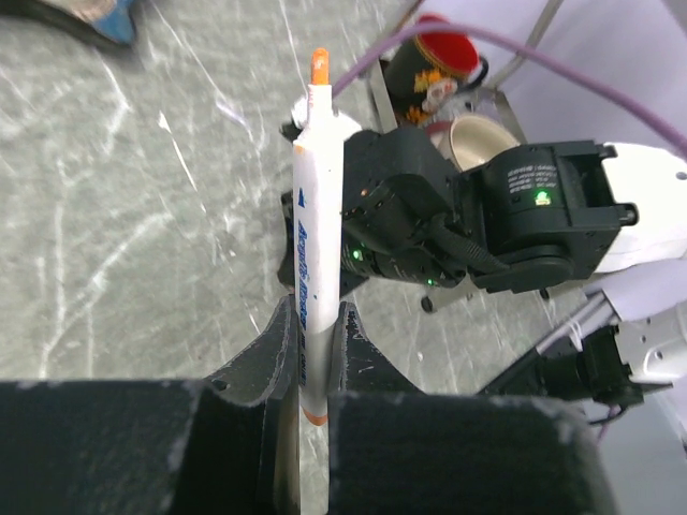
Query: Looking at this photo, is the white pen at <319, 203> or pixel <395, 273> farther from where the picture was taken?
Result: Measured from the camera, the farther of the white pen at <319, 203> and pixel <395, 273> is pixel <395, 273>.
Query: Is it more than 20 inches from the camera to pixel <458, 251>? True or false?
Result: false
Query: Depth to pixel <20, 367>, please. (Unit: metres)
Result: From where the picture was taken, pixel <20, 367> is about 0.300 metres away.
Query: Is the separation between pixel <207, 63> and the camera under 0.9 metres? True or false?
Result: true
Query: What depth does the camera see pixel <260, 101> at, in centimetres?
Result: Relative to the camera, pixel <260, 101> sits at a depth of 53.1 centimetres.
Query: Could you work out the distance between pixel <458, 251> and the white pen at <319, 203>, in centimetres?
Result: Taking depth into account, pixel <458, 251> and the white pen at <319, 203> are 16.9 centimetres apart.
